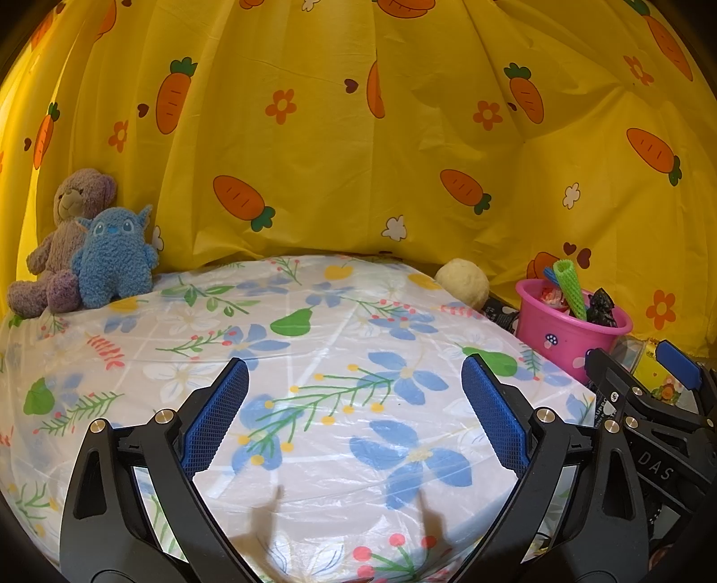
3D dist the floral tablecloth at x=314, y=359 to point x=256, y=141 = 18.9 inches
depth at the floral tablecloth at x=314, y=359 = 12.8 inches
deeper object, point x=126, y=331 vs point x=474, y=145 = point x=474, y=145
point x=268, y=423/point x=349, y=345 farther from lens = point x=349, y=345
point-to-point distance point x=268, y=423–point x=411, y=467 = 5.3 inches
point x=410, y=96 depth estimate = 22.1 inches
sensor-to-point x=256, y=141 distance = 20.3 inches
